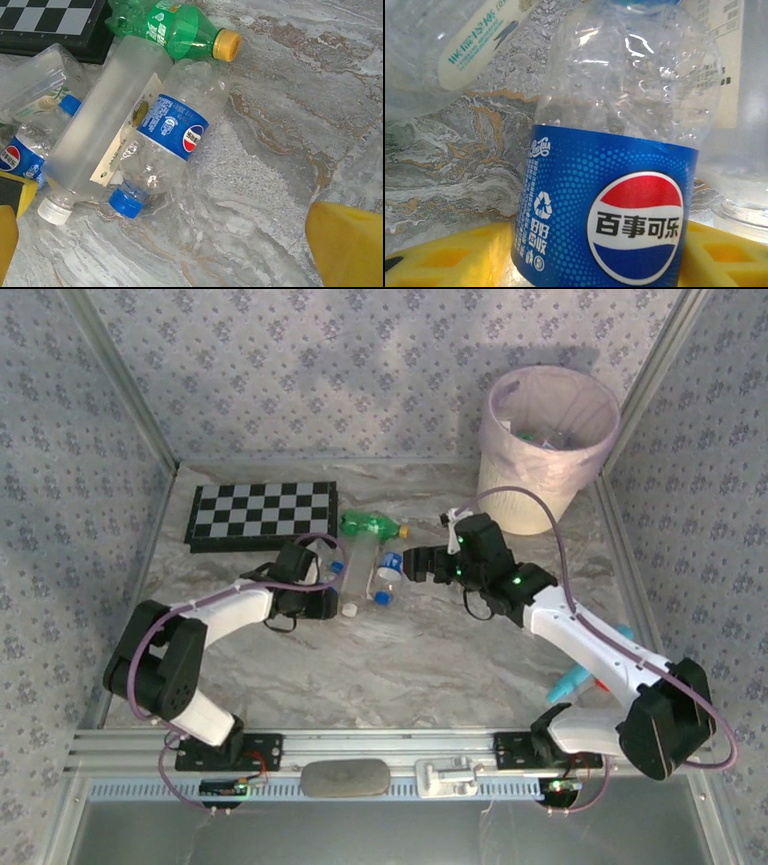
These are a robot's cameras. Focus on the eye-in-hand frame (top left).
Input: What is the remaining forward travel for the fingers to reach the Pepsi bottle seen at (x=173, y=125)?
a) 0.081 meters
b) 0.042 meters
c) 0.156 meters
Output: c
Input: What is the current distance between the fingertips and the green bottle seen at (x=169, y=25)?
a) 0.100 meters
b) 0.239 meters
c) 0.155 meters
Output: b
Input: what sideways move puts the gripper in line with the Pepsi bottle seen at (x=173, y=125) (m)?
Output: right by 0.012 meters
